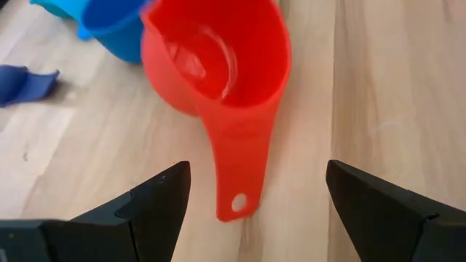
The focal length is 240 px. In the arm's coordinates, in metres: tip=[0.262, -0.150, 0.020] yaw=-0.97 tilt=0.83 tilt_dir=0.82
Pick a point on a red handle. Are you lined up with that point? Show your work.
Red handle: at (237, 160)
Going straight down, the gripper lands at: (266, 191)
Error right in the image ≈ -0.012 m
Error up in the image ≈ 0.012 m
Image right, in the arm's axes = (cos(yaw), sin(yaw)) = (cos(-0.97), sin(-0.97)) = (0.565, -0.825)
Image up, in the arm's axes = (-sin(yaw), cos(yaw)) = (0.825, 0.565)
Move = error right × image right + error up × image up = -0.012 × (0.565, -0.825) + 0.012 × (0.825, 0.565) = (0.003, 0.017) m
Target = tip + move = (0.262, -0.150) + (0.003, 0.017) = (0.265, -0.133) m
Distance to move = √(0.003² + 0.017²) = 0.017 m
Lined up (within 0.02 m)? 0.017 < 0.02, so yes
